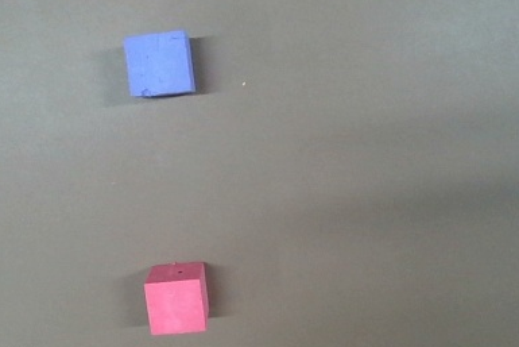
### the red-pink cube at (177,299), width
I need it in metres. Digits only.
0.066

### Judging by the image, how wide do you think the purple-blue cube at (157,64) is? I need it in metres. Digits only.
0.065

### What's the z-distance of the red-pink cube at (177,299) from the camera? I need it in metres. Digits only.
0.554

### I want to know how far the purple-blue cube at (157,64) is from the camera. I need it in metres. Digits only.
0.513

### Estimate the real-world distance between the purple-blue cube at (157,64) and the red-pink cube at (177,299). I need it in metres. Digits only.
0.243

